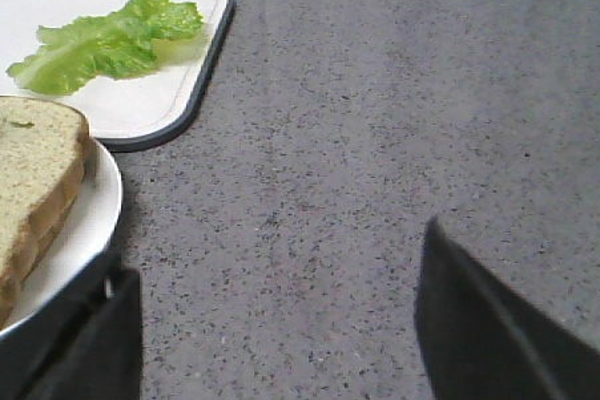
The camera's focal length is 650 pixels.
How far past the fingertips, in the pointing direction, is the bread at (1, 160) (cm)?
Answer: 23.5 cm
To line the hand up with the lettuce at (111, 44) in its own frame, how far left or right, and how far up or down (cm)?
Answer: Left 12.2 cm, then down 5.5 cm
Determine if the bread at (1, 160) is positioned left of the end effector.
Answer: Yes
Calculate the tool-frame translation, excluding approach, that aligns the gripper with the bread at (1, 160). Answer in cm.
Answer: Left 14.9 cm, then down 8.1 cm
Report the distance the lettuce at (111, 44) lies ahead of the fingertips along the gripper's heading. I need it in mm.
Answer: 391 mm
